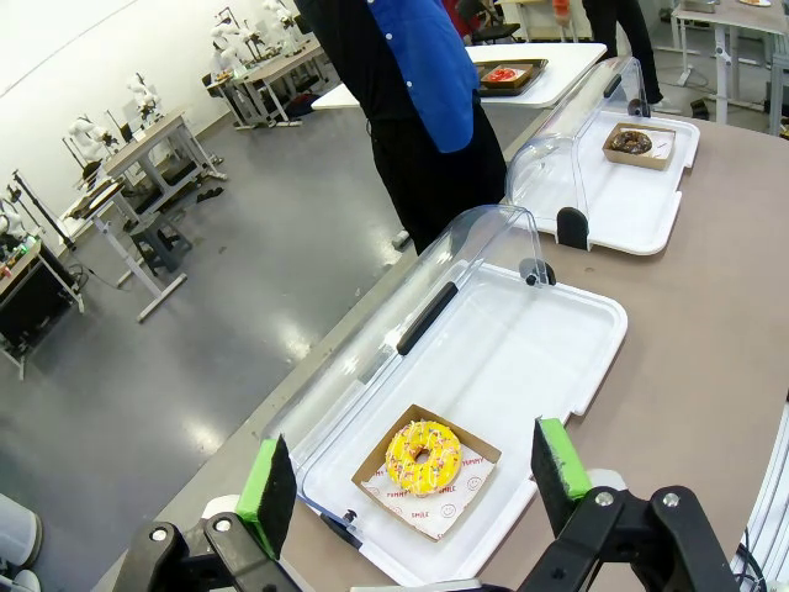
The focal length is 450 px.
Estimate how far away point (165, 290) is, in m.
2.905
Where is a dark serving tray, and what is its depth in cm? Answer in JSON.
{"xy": [538, 70], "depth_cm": 126.2}
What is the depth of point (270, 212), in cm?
323.7
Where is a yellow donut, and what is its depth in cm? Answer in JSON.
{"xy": [425, 477], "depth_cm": 49.8}
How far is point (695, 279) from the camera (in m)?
0.569
